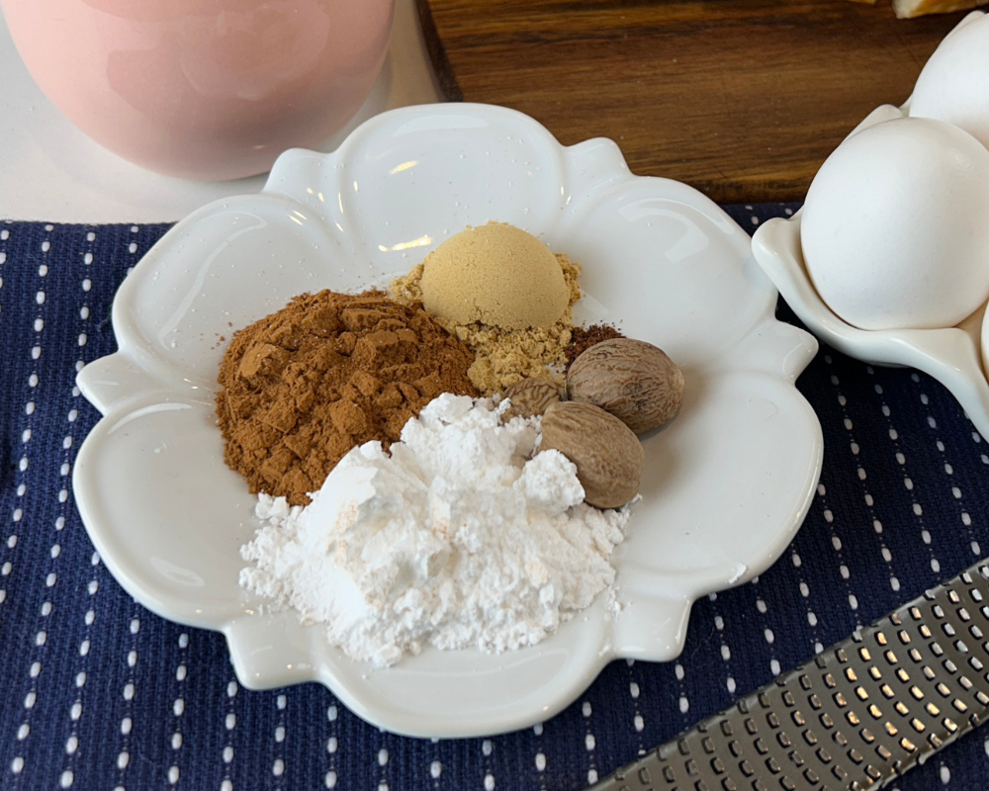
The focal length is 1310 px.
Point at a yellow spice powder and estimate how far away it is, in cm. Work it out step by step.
Location: (507, 342)
Edge pixels: (393, 299), (563, 350)
Size in pixels = √((563 - 393)² + (350 - 299)²) = 177 px
Physical size ≈ 4.3 cm
Distance from the camera = focal length × physical size / size in pixels = 1310 × 4.3 / 177 = 31.8 cm
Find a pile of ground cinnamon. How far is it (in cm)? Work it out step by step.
Location: (329, 386)
Edge pixels: (224, 437), (442, 328)
Size in pixels = √((442 - 224)² + (437 - 328)²) = 244 px
Physical size ≈ 5.5 cm
Distance from the camera = focal length × physical size / size in pixels = 1310 × 5.5 / 244 = 29.5 cm
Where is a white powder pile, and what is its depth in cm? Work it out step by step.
Location: (439, 540)
Edge pixels: (240, 572), (626, 510)
Size in pixels = √((626 - 240)² + (572 - 510)²) = 391 px
Physical size ≈ 8.1 cm
Distance from the camera = focal length × physical size / size in pixels = 1310 × 8.1 / 391 = 27.1 cm
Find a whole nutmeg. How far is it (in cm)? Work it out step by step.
Location: (628, 383)
Edge pixels: (572, 365), (682, 400)
Size in pixels = √((682 - 572)² + (400 - 365)²) = 115 px
Physical size ≈ 2.6 cm
Distance from the camera = focal length × physical size / size in pixels = 1310 × 2.6 / 115 = 29.6 cm
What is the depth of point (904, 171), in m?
0.287
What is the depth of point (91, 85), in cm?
31.0
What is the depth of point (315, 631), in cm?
26.7
